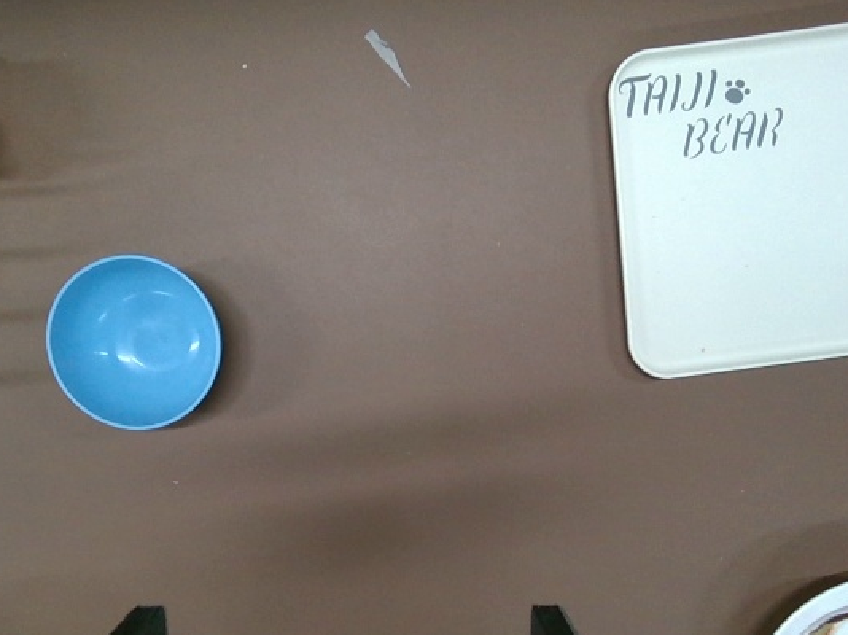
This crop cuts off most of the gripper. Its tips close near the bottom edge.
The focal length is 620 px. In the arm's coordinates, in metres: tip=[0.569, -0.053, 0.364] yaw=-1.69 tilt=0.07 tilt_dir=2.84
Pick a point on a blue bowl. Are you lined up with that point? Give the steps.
Blue bowl: at (132, 330)
Where the gripper would land: (383, 391)
Gap right in the image: about -0.208 m
Gap up in the image: about 0.057 m
Image right, in the arm's axes = (cos(yaw), sin(yaw)) = (cos(-1.69), sin(-1.69)) = (-0.119, -0.993)
Image up, in the arm's axes = (-sin(yaw), cos(yaw)) = (0.993, -0.119)
Move = gap right * image right + gap up * image up = -0.208 * (-0.119, -0.993) + 0.057 * (0.993, -0.119) = (0.081, 0.200) m
Goal = tip + move = (0.569, -0.053) + (0.081, 0.200) = (0.650, 0.147) m
Distance to move = sqrt(0.081^2 + 0.200^2) = 0.216 m
Lined up (within 0.02 m)? 0.216 >= 0.02, so no
